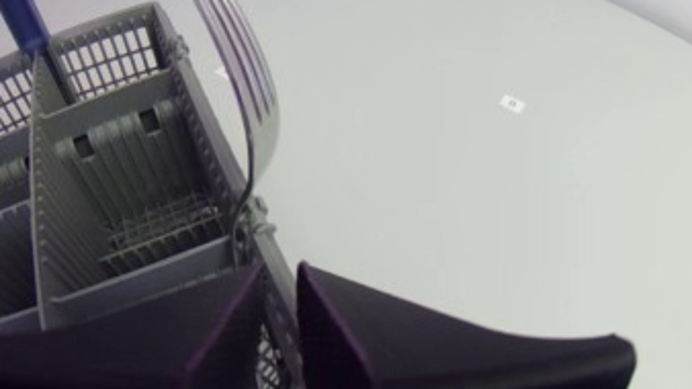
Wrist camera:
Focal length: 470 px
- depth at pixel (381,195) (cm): 30
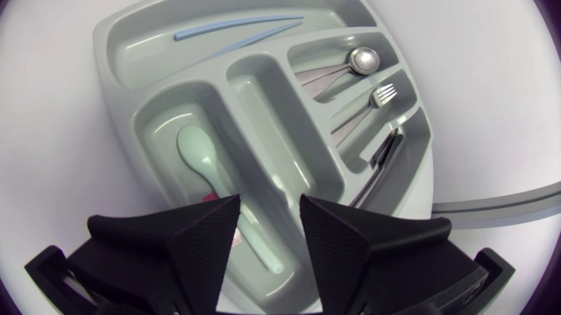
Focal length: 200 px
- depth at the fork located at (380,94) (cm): 27
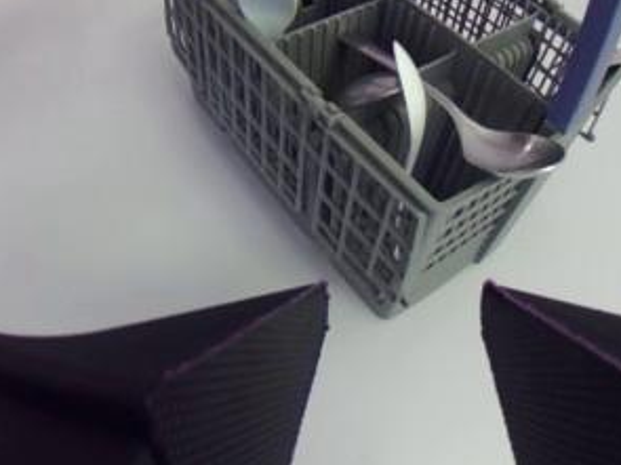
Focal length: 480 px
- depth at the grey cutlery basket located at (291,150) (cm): 21
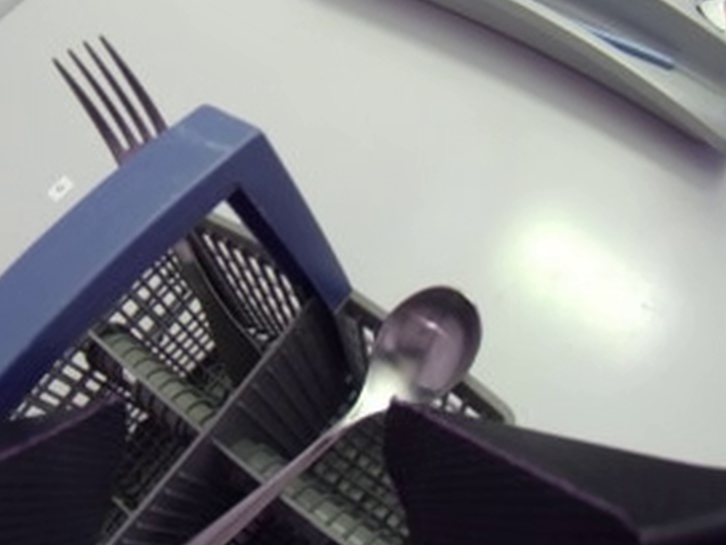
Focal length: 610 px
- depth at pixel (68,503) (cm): 8
